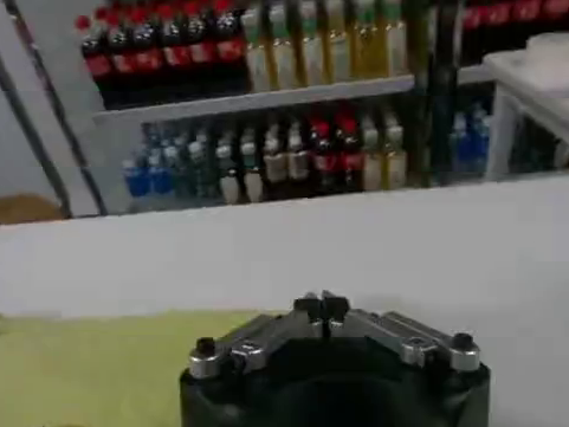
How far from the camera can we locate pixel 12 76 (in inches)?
67.93

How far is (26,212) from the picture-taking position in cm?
200.9

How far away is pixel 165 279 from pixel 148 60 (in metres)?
0.899

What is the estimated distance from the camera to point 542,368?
0.670ft

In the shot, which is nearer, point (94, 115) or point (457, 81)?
point (457, 81)

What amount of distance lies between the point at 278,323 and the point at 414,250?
183 millimetres

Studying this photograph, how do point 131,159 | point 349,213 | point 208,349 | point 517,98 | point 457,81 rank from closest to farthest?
point 208,349 < point 349,213 < point 517,98 < point 457,81 < point 131,159

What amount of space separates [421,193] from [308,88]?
732mm

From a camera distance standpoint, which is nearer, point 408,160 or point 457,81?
point 457,81

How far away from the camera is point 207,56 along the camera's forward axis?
1.043m

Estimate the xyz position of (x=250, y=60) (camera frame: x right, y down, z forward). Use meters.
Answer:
(-0.088, -0.399, 1.041)

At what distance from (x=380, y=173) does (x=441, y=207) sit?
2.620 feet

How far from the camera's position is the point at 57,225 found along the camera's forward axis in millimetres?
442

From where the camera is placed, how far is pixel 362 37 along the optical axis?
0.995m

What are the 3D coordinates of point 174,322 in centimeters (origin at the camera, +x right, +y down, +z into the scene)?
(-7.7, 7.7, 28.1)

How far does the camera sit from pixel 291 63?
3.405 feet

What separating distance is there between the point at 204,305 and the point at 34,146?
1945 mm

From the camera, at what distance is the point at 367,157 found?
111.8 cm

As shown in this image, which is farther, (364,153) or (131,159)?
(131,159)

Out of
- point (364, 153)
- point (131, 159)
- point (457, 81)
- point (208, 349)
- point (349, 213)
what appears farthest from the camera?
point (131, 159)

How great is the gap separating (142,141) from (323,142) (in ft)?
2.244

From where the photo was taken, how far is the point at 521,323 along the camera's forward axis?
232mm

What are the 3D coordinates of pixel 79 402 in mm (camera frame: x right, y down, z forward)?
(-121, 113, 238)
